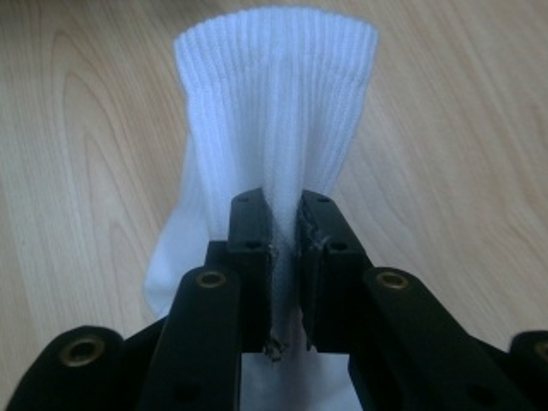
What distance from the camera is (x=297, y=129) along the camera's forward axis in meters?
0.106

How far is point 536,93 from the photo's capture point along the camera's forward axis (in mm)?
213

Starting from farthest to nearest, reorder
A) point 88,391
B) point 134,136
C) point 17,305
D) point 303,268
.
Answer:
point 134,136
point 17,305
point 303,268
point 88,391

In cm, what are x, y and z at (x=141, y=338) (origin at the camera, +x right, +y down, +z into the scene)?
(-2.4, 2.4, 6.4)

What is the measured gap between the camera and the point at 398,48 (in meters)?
0.214

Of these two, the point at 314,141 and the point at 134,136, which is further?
the point at 134,136

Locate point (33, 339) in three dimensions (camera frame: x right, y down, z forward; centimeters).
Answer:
(-10.6, 5.9, 15.5)

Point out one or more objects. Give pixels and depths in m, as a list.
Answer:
- white ribbed sock (274,103): 0.108 m

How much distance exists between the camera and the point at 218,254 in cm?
8.2

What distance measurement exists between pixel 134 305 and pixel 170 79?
0.118 m

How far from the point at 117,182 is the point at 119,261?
0.039 m

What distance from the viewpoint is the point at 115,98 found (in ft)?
0.623

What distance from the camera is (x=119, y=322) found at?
0.526 feet

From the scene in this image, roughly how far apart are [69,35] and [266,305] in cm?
20.1

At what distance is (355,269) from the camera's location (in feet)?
0.254

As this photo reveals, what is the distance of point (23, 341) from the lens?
0.506 feet

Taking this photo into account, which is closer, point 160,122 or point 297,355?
point 297,355
